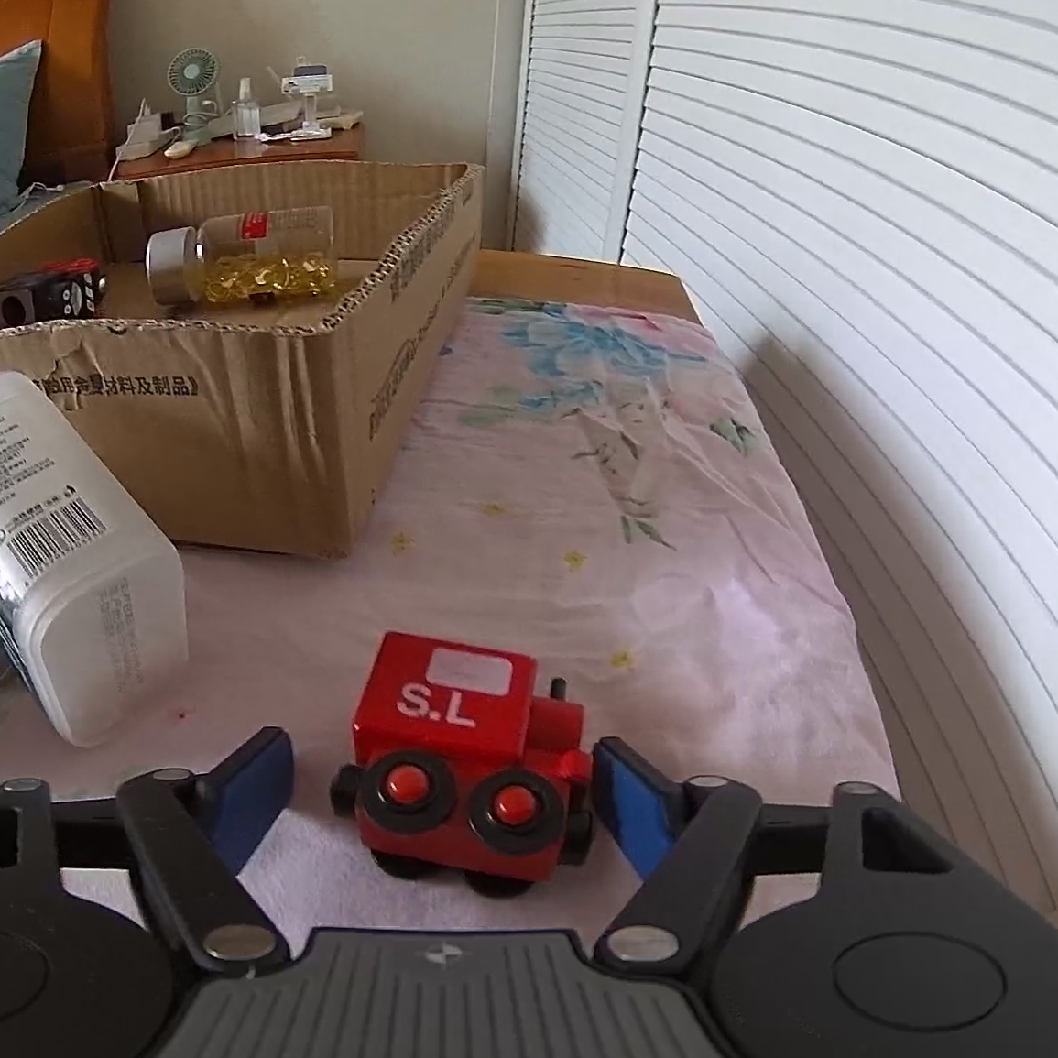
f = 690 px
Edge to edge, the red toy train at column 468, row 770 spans 47 millimetres.
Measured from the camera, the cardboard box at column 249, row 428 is 168 millimetres away.
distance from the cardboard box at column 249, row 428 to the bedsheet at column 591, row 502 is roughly 119 millimetres
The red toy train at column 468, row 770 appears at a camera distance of 126 millimetres.
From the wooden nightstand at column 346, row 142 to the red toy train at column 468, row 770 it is 1200 millimetres.
